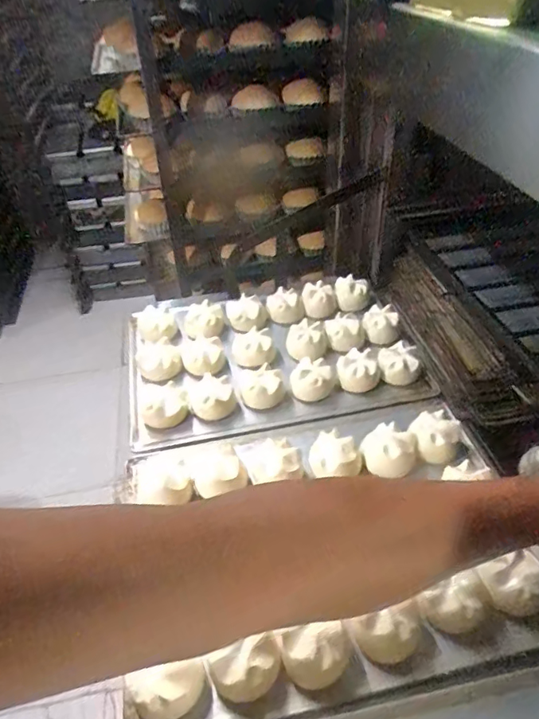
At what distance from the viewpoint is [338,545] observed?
27.7cm

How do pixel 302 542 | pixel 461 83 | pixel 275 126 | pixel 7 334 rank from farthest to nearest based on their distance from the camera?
pixel 7 334
pixel 275 126
pixel 461 83
pixel 302 542

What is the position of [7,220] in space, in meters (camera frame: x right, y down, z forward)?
(-1.010, -0.537, 1.931)

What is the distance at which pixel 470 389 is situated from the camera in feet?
2.393

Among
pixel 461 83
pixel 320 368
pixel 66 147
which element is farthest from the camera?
pixel 66 147

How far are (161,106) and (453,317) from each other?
0.609m

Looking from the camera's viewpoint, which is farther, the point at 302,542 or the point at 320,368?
the point at 320,368

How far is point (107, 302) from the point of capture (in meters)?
2.310

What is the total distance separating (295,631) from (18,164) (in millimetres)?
2005

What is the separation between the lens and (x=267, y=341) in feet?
2.594

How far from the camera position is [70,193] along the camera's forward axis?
199.7cm

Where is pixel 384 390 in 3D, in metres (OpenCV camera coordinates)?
(0.171, 0.046, 0.745)

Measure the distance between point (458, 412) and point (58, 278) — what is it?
200.9 centimetres

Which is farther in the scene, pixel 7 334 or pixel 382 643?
pixel 7 334

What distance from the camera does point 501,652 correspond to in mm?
477

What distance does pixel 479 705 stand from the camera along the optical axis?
448 mm

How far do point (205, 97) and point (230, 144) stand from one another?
119 mm

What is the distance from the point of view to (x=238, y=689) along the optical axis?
1.447ft

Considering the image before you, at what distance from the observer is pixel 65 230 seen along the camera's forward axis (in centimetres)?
209.4

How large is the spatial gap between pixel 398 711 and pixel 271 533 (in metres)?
0.315

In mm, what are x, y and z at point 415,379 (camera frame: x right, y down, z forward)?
(220, 30, 750)

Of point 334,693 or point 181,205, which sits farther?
point 181,205

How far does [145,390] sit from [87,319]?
1.748m
